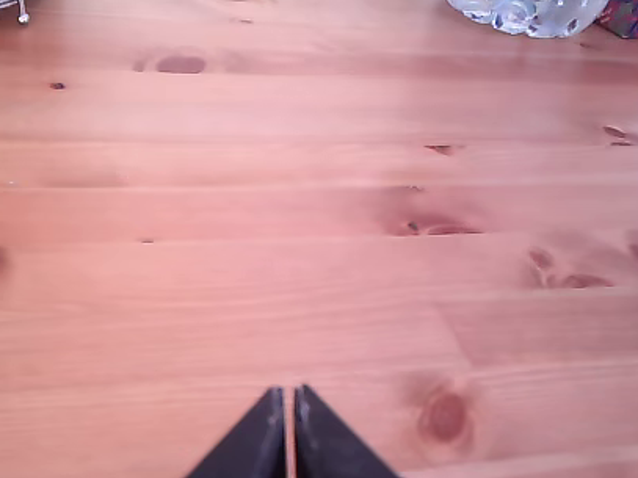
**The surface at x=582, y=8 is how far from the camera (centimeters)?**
About 66.3 centimeters.

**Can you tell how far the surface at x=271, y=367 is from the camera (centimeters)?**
About 29.7 centimeters.

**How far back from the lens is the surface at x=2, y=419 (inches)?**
About 9.9 inches.

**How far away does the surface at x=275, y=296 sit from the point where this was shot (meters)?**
About 0.332 meters.

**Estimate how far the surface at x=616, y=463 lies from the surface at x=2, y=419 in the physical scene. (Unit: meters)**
About 0.239 meters.

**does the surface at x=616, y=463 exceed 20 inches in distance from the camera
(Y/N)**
N.

